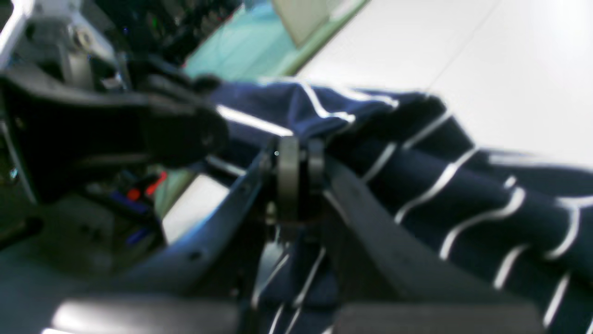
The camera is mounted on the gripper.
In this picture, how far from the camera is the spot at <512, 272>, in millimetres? 138 millimetres, roughly.
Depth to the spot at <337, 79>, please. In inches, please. About 16.2 inches from the camera.
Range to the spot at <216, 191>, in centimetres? Approximately 45.0 centimetres.
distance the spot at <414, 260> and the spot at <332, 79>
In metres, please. Close to 0.406 metres.
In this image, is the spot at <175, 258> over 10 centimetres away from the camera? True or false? false
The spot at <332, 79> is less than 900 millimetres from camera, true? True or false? true
